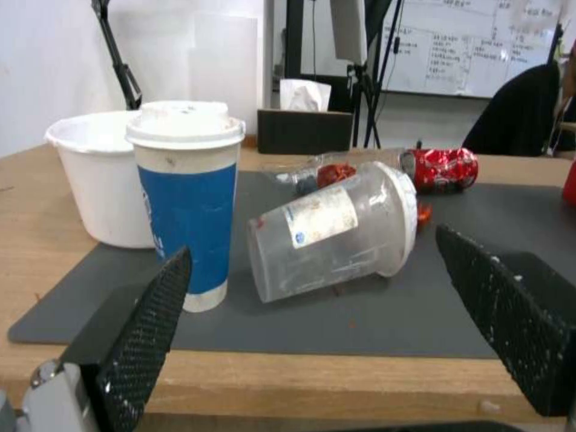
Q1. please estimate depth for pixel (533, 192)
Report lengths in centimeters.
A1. 57.4 centimeters

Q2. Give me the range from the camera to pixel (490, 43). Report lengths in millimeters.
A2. 2348 millimeters

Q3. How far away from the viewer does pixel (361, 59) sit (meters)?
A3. 1.206 meters

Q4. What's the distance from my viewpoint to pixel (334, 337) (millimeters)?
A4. 232 millimeters

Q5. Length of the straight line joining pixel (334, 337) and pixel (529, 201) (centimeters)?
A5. 50.4 centimeters

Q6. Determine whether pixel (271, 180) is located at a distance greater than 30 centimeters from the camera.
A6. yes

